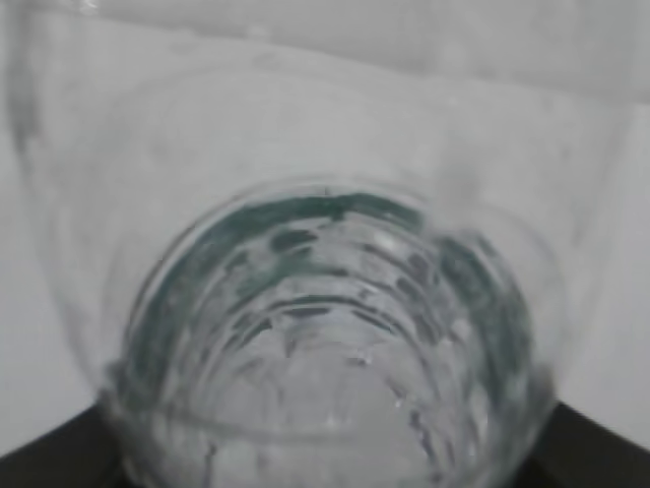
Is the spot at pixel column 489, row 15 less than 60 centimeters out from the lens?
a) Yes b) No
a)
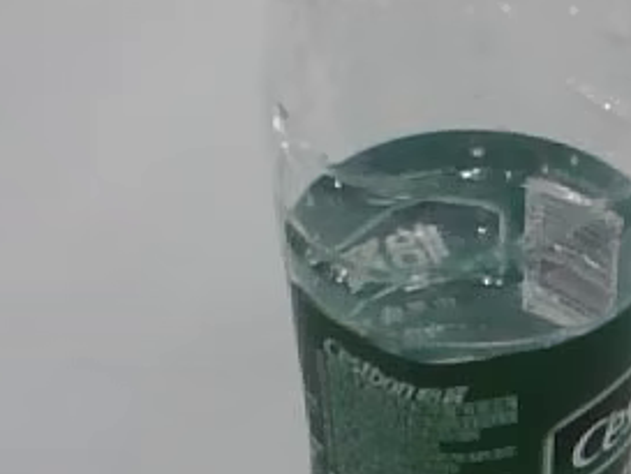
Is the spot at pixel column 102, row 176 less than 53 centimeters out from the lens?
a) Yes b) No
a)
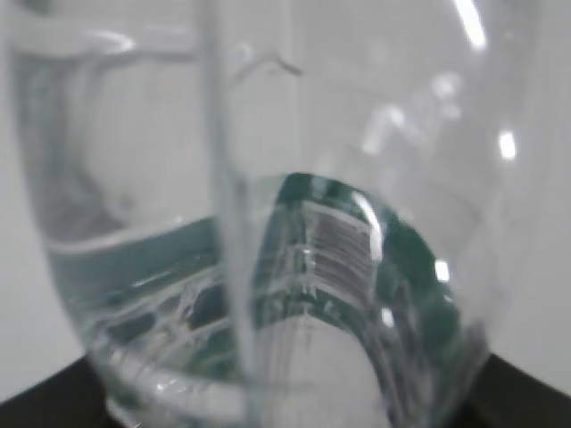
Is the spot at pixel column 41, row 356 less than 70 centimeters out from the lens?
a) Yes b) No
a)
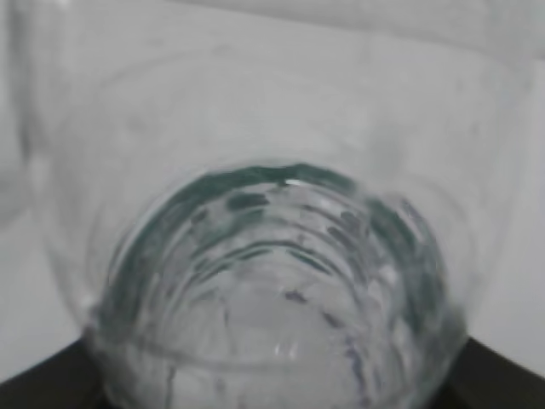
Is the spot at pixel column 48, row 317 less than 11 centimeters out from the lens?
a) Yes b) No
b)
